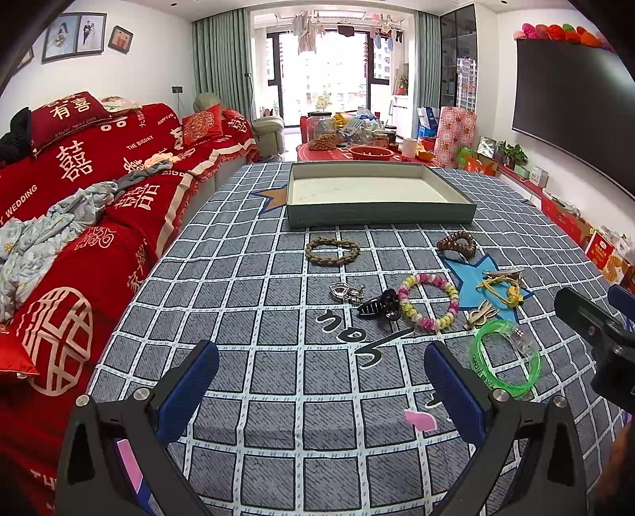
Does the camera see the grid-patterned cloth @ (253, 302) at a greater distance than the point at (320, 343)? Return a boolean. True
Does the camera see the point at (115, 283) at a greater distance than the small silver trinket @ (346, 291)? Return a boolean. True
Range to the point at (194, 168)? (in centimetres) 113.2 cm
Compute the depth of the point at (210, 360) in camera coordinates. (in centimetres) 9.7 cm
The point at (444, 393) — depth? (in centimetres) 8.2 cm
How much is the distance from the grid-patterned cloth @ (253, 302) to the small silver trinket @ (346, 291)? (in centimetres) 8.8 cm
